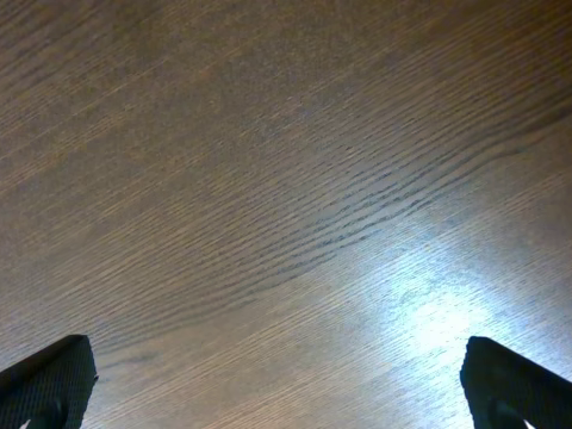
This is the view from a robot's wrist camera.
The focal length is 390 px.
Input: What's the z-distance of point (384,62) from the camera? A rough figure will do.
Output: 214 mm
Input: How far apart are point (229,409) and point (384,62) in real space, point to point? A rough figure will do.
Output: 248 mm
Input: Find the distance between point (536,235) and the camera. A rough figure will do.
Output: 260 mm
Input: Please tell me the depth of point (229,409) as seen from the camera. A rough figure will do.
Output: 272 mm
Input: Depth to point (504,142), please. A rough figure will do.
Output: 237 mm
Input: Compute the depth of point (342,209) in camera coordinates. A rough figure will do.
Output: 237 mm
Input: whats closer to the camera point (64,182) or point (530,250)
Output: point (64,182)
Input: In the actual world, point (64,182) is how far from point (536,235)? A rough figure will do.
Output: 296 mm
